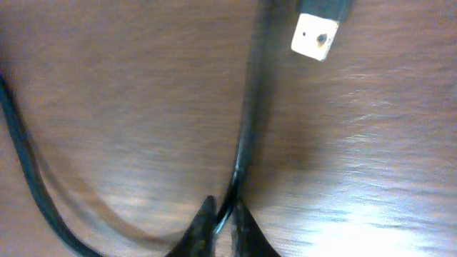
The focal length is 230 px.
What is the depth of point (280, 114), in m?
0.094
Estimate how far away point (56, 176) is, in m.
0.126
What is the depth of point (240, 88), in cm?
9.6
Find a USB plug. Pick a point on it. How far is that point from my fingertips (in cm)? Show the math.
Where the fingertips would meet: pixel (225, 212), depth ≈ 9.5 cm
USB plug: pixel (323, 13), depth ≈ 8.4 cm
Forward = object depth - fingertip depth = 8.4 - 9.5 = -1.1 cm
Right of the fingertips ≈ 3.6 cm
Down from the fingertips ≈ -7.7 cm
Total distance = sqrt(forward^2 + right^2 + down^2) = sqrt((-1.1)^2 + 3.6^2 + (-7.7)^2) = 8.6 cm
